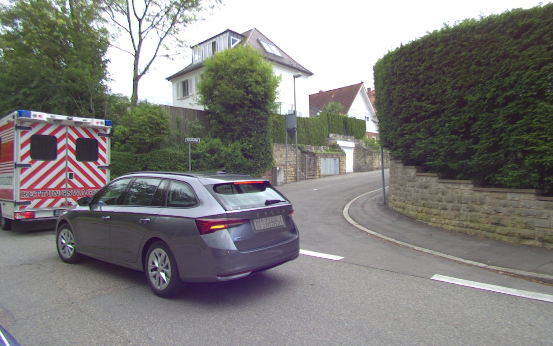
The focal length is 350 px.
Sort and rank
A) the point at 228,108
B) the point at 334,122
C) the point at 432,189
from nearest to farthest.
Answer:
the point at 432,189
the point at 228,108
the point at 334,122

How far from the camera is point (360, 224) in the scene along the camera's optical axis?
912cm

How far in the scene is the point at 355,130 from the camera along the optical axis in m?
32.4

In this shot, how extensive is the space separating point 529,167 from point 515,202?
0.66 metres

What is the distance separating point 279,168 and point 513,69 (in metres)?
14.5

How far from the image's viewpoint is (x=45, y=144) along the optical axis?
11677mm

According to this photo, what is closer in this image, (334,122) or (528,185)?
(528,185)

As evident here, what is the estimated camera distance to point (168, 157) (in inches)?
668

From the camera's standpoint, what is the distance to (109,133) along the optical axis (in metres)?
9.64

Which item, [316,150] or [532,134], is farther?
[316,150]

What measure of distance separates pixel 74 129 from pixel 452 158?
30.7 ft

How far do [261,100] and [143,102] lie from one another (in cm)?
657

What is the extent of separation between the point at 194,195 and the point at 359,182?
51.5 feet

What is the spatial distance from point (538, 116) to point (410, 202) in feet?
12.4

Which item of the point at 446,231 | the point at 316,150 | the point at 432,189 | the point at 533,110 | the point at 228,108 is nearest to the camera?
the point at 533,110

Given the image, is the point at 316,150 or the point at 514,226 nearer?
the point at 514,226

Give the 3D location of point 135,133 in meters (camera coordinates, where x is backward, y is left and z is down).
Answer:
(-17.59, 7.12, -1.94)

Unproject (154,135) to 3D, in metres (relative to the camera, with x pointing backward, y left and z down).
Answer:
(-16.71, 5.85, -1.78)

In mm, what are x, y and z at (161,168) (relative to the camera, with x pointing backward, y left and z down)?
(-16958, 5600, -230)

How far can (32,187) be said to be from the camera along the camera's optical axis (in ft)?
27.4

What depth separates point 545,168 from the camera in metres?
6.05

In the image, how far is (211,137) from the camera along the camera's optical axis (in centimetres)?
1921

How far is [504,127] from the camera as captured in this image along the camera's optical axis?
6.38 meters
